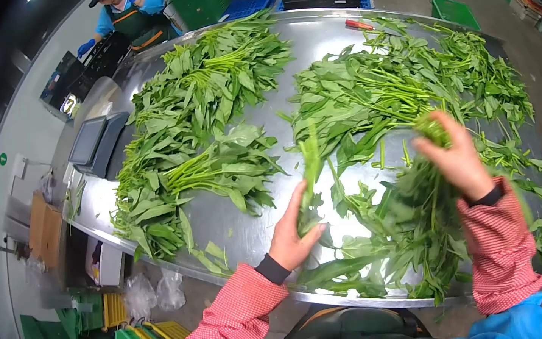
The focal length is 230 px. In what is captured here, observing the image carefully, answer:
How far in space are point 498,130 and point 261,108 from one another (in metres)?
0.79

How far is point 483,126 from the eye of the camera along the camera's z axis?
49.3cm

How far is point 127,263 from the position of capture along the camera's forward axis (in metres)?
1.58

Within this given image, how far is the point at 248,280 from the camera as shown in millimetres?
322

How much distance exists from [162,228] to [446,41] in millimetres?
1185

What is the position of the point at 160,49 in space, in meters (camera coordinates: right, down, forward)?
(-0.813, -0.847, 1.345)

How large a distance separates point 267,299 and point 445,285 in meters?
0.42

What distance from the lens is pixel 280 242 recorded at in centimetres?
35.2

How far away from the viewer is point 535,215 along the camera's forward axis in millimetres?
318

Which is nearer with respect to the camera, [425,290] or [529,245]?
[529,245]

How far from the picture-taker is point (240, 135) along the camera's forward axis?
64.3 centimetres

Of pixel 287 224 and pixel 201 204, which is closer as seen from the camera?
pixel 287 224

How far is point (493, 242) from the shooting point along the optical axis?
0.17m

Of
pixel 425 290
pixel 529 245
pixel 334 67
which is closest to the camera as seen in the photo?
pixel 529 245

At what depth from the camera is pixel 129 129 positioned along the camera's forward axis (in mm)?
1002

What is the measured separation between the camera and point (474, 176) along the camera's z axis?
0.663 feet

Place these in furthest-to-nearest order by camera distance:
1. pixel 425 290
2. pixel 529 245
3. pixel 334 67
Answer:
1. pixel 334 67
2. pixel 425 290
3. pixel 529 245

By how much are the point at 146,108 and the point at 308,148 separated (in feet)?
2.50

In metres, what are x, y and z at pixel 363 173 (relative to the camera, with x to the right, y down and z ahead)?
(0.231, 0.009, 0.552)

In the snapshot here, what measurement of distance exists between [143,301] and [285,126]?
1883mm

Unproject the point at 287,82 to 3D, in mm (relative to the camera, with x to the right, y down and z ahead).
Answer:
(47, -295, 743)

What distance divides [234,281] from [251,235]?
0.25m
